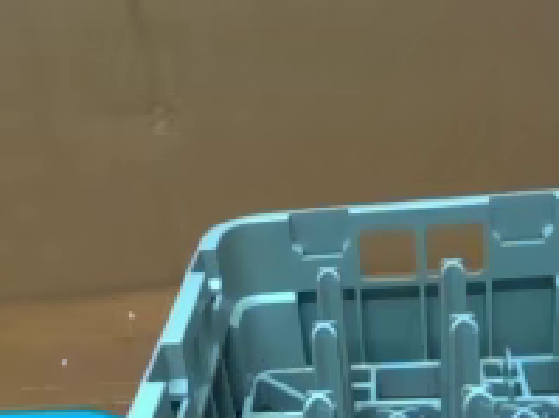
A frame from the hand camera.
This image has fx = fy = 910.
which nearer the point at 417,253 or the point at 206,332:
The point at 206,332
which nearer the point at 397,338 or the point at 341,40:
The point at 397,338
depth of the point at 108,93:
23.4 inches
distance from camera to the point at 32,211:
24.7 inches
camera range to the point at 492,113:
22.8 inches
